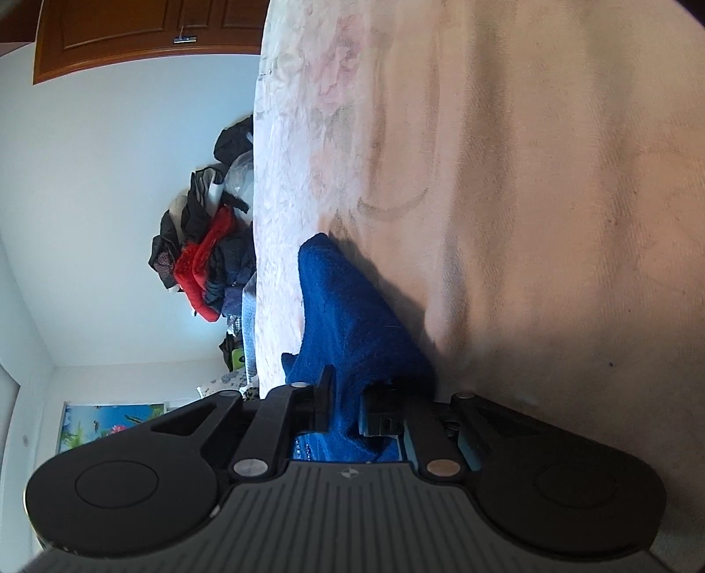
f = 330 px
[INFO] the surface at column 172, row 253 depth (from camera): 168 cm.
[INFO] distance camera to the surface at column 517, row 218: 8 cm.
[INFO] closer to viewer the surface at column 251, row 91 vs the surface at column 294, row 277: The surface at column 294, row 277.
[INFO] measured depth of the surface at column 436, row 85: 9 cm.
